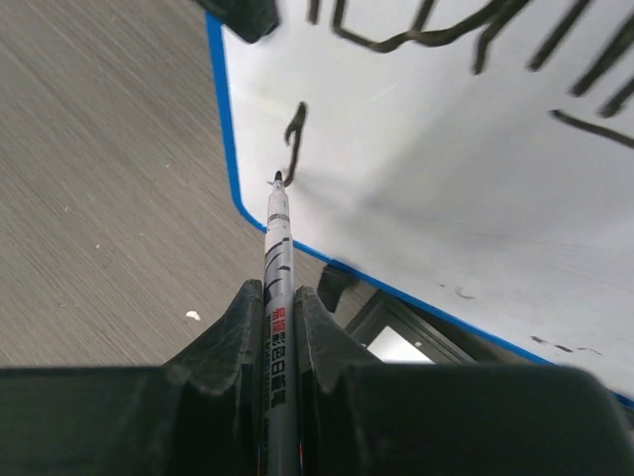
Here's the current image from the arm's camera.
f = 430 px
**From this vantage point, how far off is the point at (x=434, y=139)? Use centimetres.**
13.3

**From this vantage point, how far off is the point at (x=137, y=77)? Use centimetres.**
26.0

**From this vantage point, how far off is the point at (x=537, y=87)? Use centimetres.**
10.7

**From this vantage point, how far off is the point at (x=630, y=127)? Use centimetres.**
10.6

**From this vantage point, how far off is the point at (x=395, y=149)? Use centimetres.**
14.3

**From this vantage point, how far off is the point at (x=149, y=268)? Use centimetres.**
27.9

